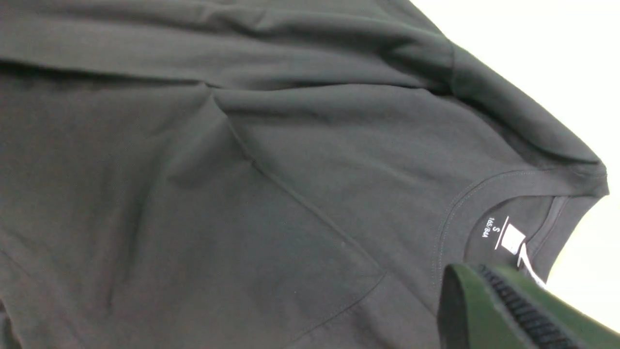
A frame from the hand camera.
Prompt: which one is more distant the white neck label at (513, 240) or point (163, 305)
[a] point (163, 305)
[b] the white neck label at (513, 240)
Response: b

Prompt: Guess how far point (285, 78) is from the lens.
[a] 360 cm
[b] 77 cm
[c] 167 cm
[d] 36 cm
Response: d

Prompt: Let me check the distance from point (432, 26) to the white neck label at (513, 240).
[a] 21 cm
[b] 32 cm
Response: a

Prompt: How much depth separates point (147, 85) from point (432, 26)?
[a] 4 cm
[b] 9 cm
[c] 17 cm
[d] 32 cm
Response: b

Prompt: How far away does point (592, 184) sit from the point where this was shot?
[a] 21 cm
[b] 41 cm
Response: b

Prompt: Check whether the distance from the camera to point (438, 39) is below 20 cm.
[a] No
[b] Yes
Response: a

